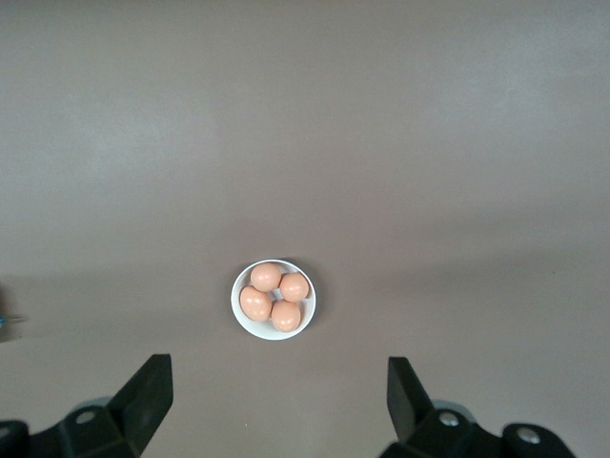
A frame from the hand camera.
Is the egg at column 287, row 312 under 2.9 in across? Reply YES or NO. YES
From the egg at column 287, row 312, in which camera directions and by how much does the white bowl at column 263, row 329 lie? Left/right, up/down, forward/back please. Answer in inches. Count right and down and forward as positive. (-1.4, 1.1, 0.7)
